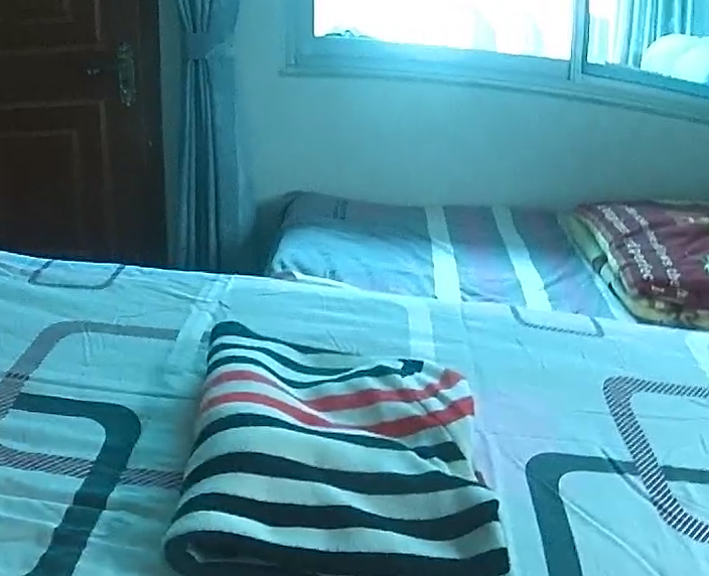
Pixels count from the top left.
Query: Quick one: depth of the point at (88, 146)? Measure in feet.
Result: 7.4ft
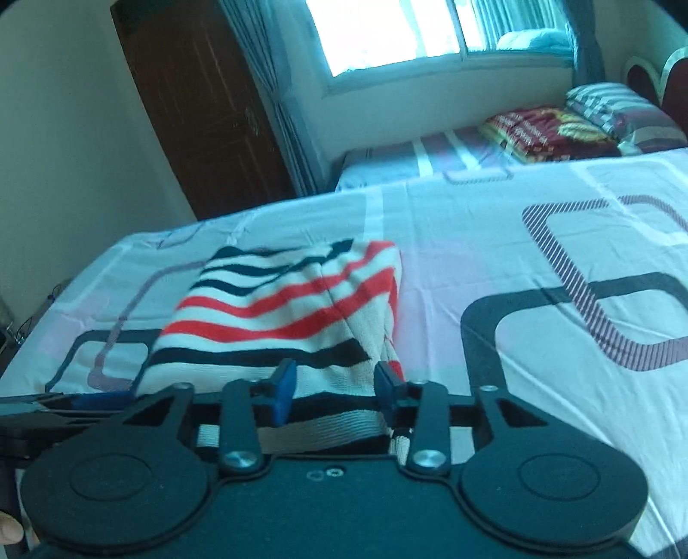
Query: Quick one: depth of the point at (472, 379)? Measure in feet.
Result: 0.6ft
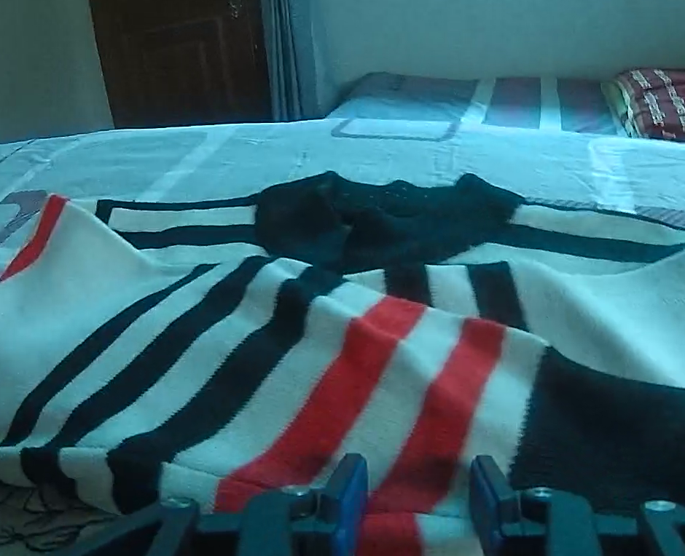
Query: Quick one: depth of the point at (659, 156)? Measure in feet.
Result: 1.2ft
